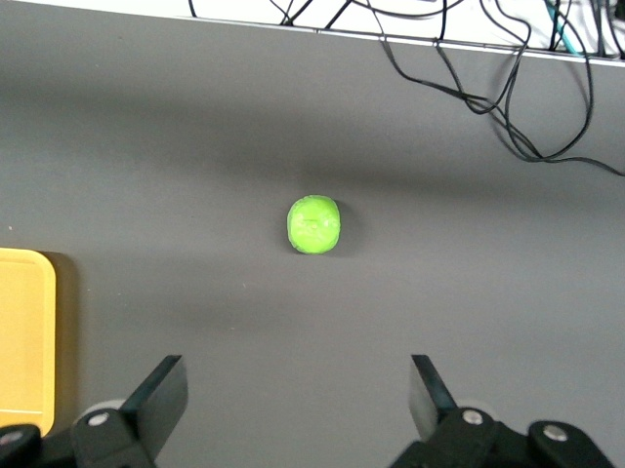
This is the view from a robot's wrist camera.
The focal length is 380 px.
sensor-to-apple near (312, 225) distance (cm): 43.6
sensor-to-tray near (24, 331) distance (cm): 52.5
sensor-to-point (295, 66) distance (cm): 49.4
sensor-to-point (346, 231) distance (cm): 51.5
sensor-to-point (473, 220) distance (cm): 51.5
